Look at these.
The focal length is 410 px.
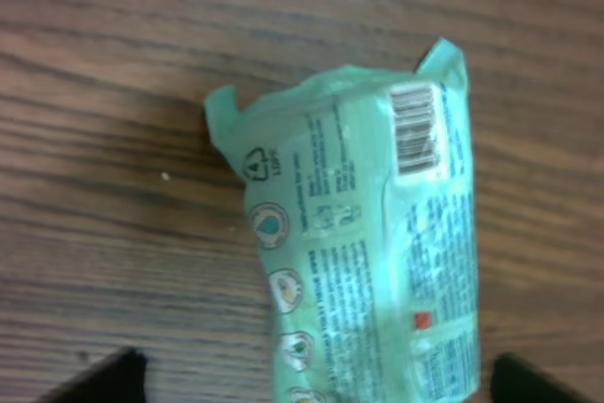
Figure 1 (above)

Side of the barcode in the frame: right.
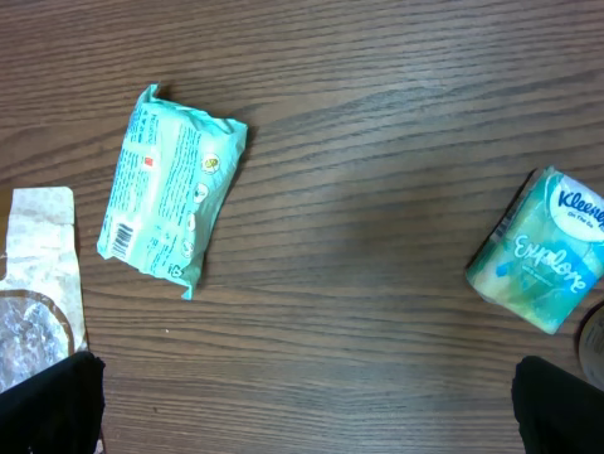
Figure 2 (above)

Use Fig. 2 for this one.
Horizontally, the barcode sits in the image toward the left.
